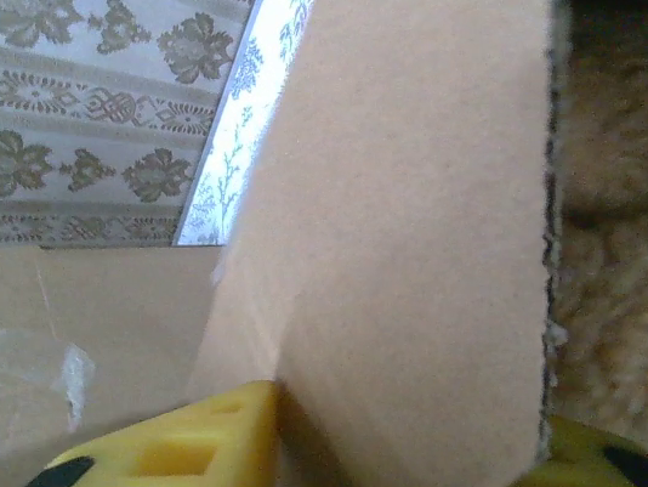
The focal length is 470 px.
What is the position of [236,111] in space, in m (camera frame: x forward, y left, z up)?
(0.437, 0.081, 0.123)

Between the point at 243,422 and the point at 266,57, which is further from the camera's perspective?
the point at 266,57

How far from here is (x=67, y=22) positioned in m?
0.374

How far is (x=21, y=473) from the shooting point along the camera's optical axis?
256mm

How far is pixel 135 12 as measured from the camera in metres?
0.395

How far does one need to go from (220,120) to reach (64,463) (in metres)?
0.424

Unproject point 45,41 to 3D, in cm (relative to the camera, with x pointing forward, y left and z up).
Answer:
(37.5, 22.2, 16.1)

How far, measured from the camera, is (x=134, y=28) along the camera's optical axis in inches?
15.85

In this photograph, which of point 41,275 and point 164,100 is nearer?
point 41,275

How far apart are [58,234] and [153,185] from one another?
107 mm

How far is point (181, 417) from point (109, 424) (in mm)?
257

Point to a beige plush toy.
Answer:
(637, 265)

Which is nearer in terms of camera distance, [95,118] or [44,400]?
[44,400]

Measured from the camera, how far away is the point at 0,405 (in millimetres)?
266

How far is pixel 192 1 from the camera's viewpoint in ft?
1.356

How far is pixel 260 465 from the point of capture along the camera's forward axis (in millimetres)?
76

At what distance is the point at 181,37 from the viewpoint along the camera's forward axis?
428 millimetres

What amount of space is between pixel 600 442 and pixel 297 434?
0.164 feet
